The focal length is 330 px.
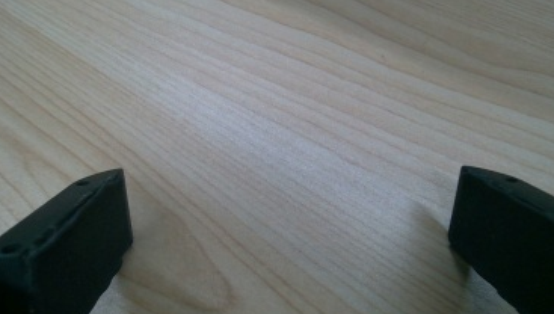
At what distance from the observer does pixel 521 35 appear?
0.458 feet

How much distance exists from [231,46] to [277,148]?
0.05m

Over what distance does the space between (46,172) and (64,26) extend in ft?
0.22

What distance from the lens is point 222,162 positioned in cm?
10.8

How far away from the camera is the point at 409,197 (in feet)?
0.35

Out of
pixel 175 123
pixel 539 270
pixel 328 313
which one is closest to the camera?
pixel 539 270

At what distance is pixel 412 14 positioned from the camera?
14.3 centimetres

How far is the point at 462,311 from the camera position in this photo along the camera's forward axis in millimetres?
92

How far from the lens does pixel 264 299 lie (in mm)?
90

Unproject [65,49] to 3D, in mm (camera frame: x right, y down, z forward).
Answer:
(-84, -43, 126)

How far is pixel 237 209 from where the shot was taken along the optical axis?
0.10 m

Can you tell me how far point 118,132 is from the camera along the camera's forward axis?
111mm

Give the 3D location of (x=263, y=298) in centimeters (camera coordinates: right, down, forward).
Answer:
(-0.4, 3.9, 9.0)

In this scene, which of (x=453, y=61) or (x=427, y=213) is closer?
(x=427, y=213)

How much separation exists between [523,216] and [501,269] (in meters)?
0.01

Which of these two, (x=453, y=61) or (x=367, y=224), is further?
(x=453, y=61)

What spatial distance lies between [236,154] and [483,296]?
0.08 metres

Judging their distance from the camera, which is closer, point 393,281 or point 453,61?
point 393,281

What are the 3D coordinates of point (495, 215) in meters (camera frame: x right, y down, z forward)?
(0.047, 0.012, 0.073)

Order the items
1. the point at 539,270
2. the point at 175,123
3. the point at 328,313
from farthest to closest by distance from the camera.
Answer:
the point at 175,123, the point at 328,313, the point at 539,270

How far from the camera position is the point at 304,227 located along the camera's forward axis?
100 mm

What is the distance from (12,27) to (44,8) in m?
0.01

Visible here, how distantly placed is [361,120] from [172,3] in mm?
95
